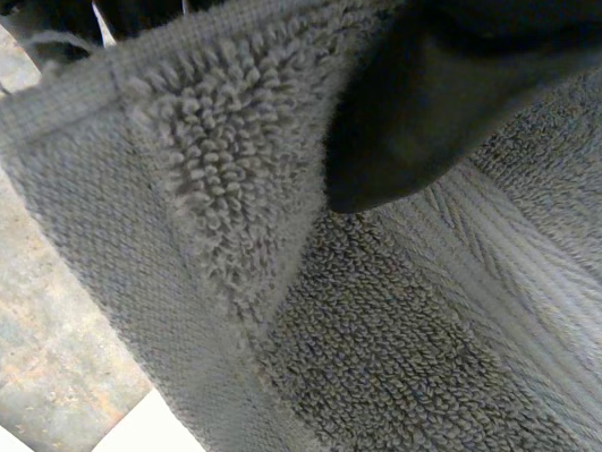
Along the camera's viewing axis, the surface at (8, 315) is 0.503 m out.
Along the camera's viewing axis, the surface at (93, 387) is 0.542 m out.
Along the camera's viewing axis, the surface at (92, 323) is 0.538 m out.
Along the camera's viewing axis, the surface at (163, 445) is 0.425 m out.
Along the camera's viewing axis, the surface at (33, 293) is 0.512 m out.
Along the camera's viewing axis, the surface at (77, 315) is 0.531 m out.
